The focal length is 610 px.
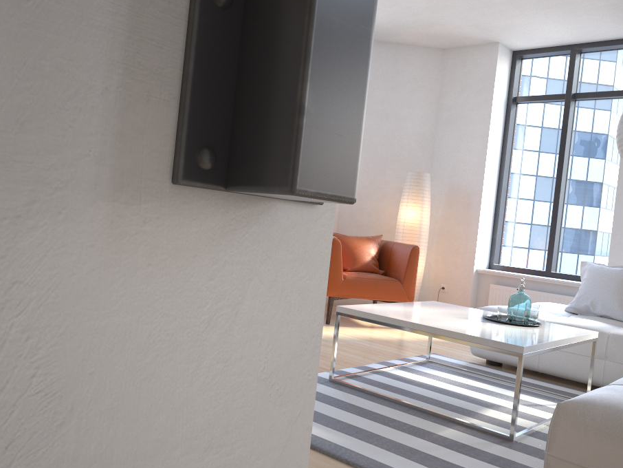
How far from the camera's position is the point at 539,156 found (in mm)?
6578

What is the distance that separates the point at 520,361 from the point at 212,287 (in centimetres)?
268

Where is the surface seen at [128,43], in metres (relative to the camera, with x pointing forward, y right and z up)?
(0.29, -0.09, 0.09)

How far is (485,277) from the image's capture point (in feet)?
21.5

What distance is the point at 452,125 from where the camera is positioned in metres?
6.76

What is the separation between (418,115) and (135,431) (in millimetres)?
6843

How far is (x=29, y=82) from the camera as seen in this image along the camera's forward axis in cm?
26

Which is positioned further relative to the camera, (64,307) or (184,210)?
(184,210)

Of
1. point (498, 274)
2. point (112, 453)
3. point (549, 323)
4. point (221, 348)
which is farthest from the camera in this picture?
point (498, 274)

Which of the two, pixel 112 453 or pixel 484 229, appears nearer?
pixel 112 453

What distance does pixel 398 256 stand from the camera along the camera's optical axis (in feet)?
19.2

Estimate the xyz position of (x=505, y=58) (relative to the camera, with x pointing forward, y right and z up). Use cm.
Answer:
(660, 209, 188)

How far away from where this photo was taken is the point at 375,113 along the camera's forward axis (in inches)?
270

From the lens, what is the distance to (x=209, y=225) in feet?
1.11

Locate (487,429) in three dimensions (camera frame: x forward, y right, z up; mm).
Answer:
(2854, 818, -908)

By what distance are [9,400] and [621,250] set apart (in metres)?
6.06

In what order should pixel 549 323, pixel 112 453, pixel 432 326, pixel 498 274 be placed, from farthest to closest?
pixel 498 274 > pixel 549 323 > pixel 432 326 > pixel 112 453

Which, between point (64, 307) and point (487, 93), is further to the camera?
point (487, 93)

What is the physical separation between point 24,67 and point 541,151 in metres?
6.87

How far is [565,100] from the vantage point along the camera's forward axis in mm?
6303

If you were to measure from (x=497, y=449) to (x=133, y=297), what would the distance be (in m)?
2.67

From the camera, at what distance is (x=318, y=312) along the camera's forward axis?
415mm

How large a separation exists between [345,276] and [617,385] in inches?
132
